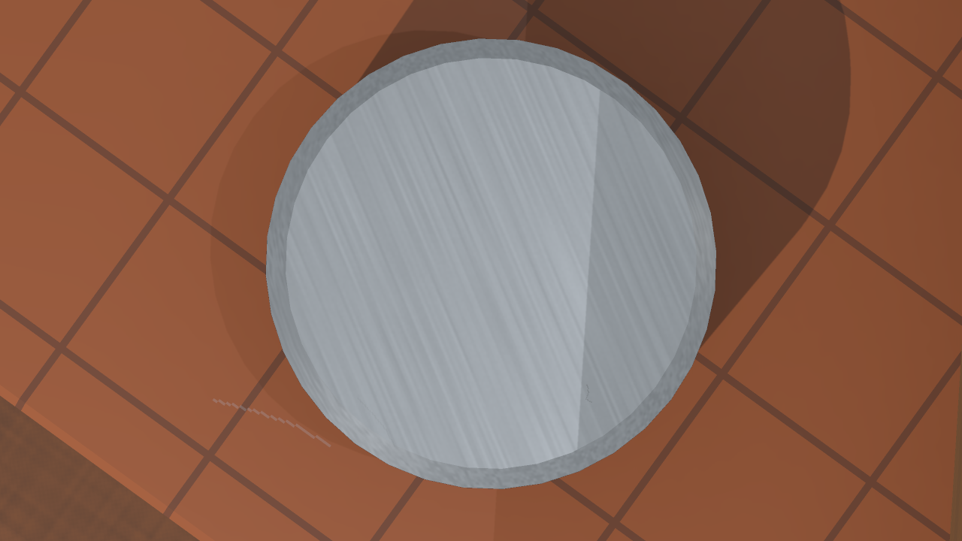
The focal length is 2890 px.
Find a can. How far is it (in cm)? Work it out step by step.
Location: (491, 264)
Endpoints: (443, 483), (537, 44)
Size in the image = √((537 − 443)² + (483 − 44)²) = 449 px
True size ≈ 8.4 cm
Distance from the camera = focal length × true size ÷ size in the image = 2890 × 8.4 ÷ 449 = 54.1 cm
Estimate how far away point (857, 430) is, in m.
0.575
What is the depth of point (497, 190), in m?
0.541
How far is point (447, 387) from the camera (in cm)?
54.0
